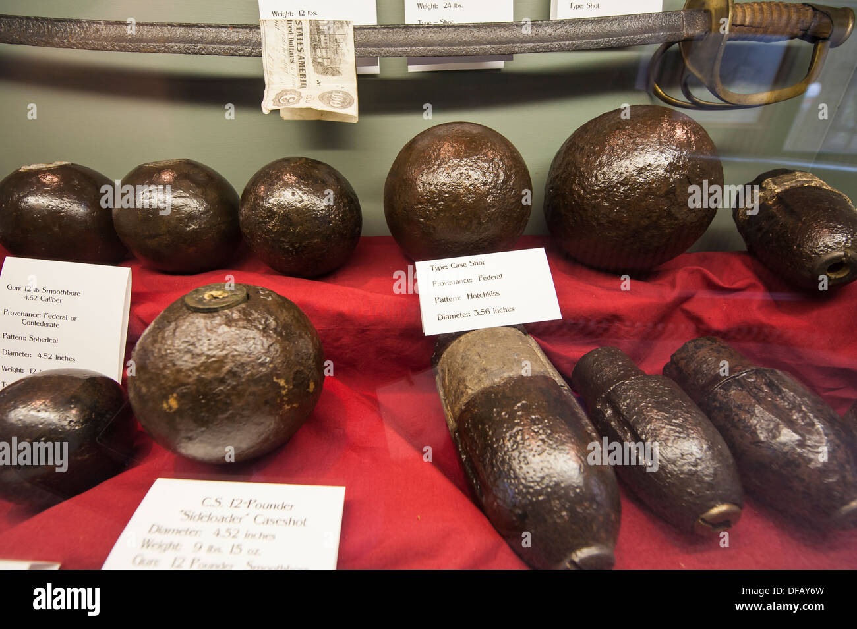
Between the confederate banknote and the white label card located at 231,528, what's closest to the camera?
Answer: The white label card.
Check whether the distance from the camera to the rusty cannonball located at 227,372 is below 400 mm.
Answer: Yep.
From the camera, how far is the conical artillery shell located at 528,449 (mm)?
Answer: Around 294 mm.
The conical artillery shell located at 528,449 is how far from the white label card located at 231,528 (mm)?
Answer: Around 173 mm.
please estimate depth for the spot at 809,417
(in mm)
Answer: Around 331 mm.
